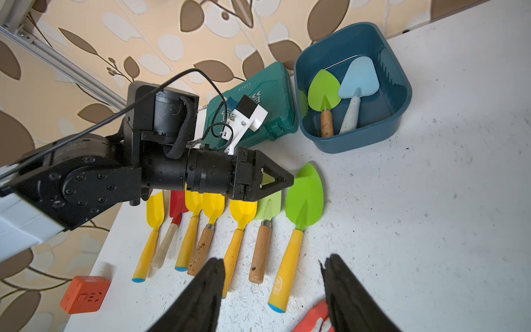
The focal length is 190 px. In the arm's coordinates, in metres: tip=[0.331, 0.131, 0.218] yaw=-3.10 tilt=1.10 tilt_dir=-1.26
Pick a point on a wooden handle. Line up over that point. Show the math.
Wooden handle: pixel (327, 124)
Spot straight below the gripper: (343, 283)
Error right in the image: about 0.025 m, after correcting for the viewing angle (in raw pixels, the point is left of the landing spot)
Error up in the image: about 0.231 m
Image right, in the arm's axes = (cos(yaw), sin(yaw)) = (cos(-3.10), sin(-3.10)) = (-0.999, -0.042)
Image up, in the arm's axes = (-sin(yaw), cos(yaw)) = (0.042, -0.999)
Move = error right * image right + error up * image up = 0.025 * (-0.999, -0.042) + 0.231 * (0.042, -0.999) = (-0.015, -0.232) m
New position = tip + move = (0.331, 0.131) + (-0.015, -0.232) = (0.316, -0.101) m
Length of the move = sqrt((-0.015)^2 + (-0.232)^2) = 0.232 m
Lined up before the move (within 0.02 m)? 0.232 >= 0.02, so no
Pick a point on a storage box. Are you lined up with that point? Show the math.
Storage box: pixel (356, 140)
Spot straight below the gripper: (343, 283)
Error right in the image: about 0.061 m
Error up in the image: about 0.177 m
Image right, in the arm's axes = (cos(yaw), sin(yaw)) = (cos(-3.10), sin(-3.10)) = (-0.999, -0.042)
Image up, in the arm's axes = (-sin(yaw), cos(yaw)) = (0.042, -0.999)
Move = error right * image right + error up * image up = 0.061 * (-0.999, -0.042) + 0.177 * (0.042, -0.999) = (-0.054, -0.179) m
New position = tip + move = (0.331, 0.131) + (-0.054, -0.179) = (0.277, -0.048) m
Length of the move = sqrt((-0.054)^2 + (-0.179)^2) = 0.187 m
Lined up (within 0.02 m)? 0.187 >= 0.02, so no
